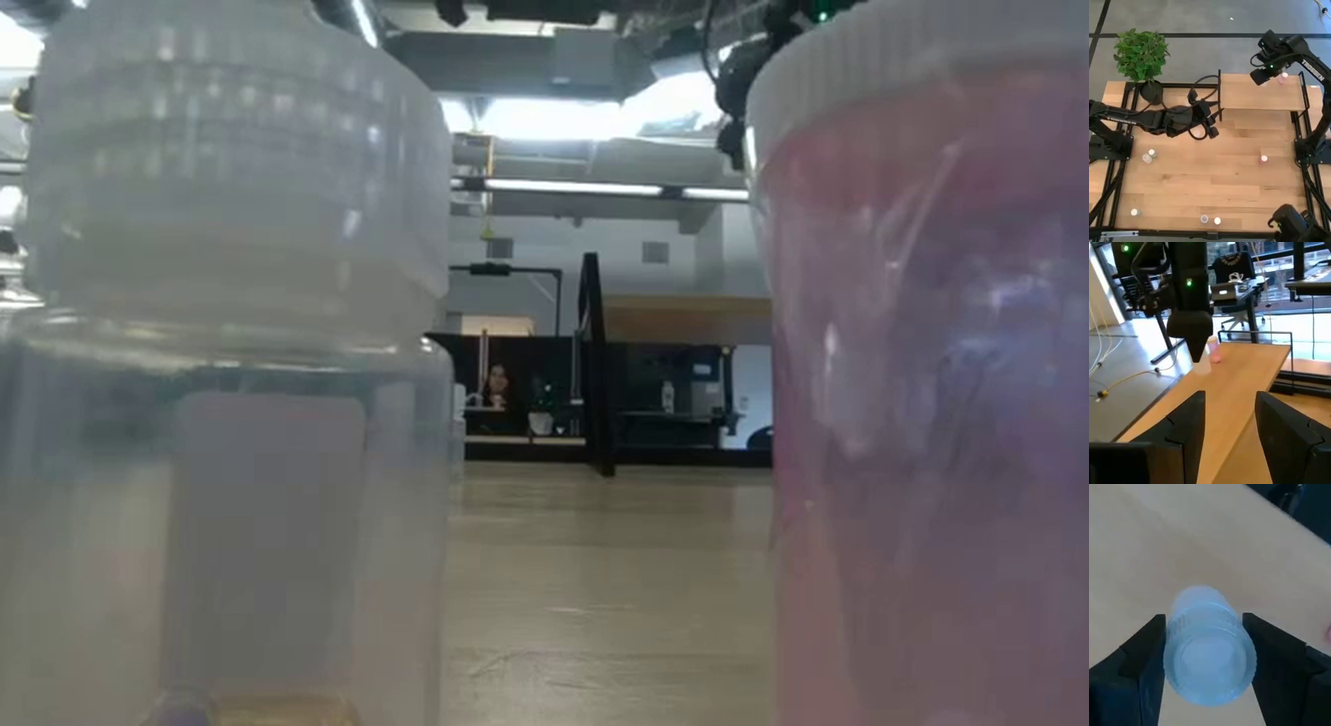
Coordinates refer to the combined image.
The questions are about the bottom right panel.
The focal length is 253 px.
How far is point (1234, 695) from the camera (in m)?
0.08
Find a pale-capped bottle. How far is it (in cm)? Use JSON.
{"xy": [1203, 652], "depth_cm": 8.1}
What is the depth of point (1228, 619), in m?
0.09
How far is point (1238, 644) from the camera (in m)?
0.08
